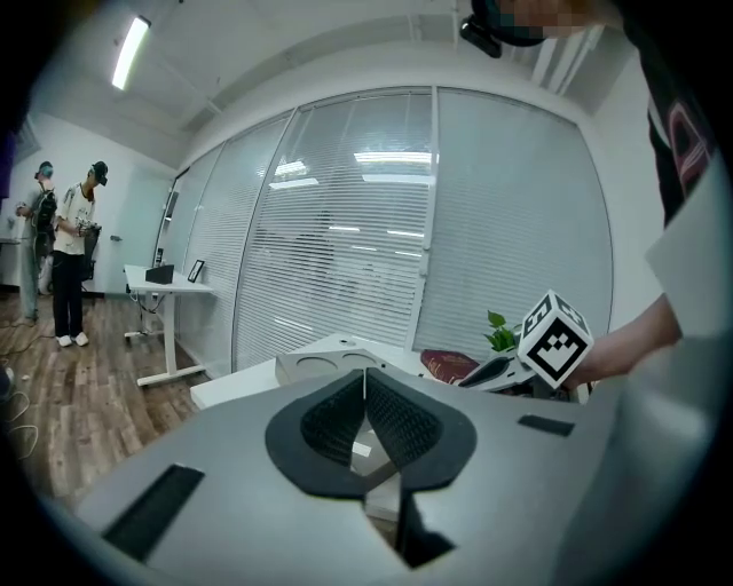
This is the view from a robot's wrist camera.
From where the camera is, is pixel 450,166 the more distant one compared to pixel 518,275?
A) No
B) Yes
B) Yes

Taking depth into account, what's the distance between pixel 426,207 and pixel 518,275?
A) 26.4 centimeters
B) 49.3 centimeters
B) 49.3 centimeters

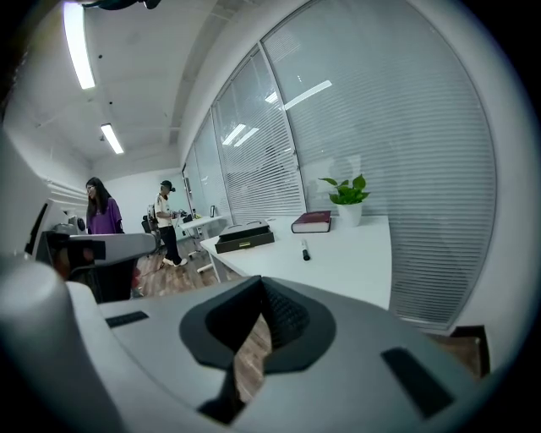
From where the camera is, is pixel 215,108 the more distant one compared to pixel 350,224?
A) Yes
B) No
A) Yes

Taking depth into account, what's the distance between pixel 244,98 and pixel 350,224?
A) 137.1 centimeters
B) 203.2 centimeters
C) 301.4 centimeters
A) 137.1 centimeters

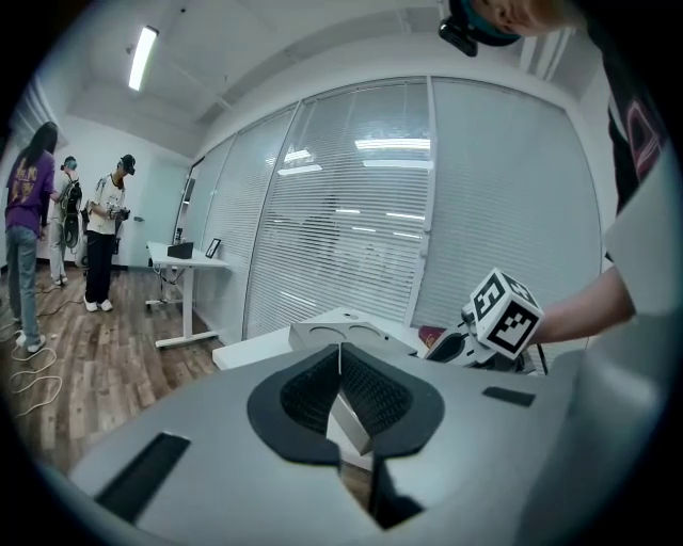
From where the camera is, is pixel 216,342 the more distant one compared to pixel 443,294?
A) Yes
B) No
A) Yes

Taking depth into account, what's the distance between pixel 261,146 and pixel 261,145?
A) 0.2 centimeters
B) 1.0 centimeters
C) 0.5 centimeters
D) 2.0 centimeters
D) 2.0 centimeters

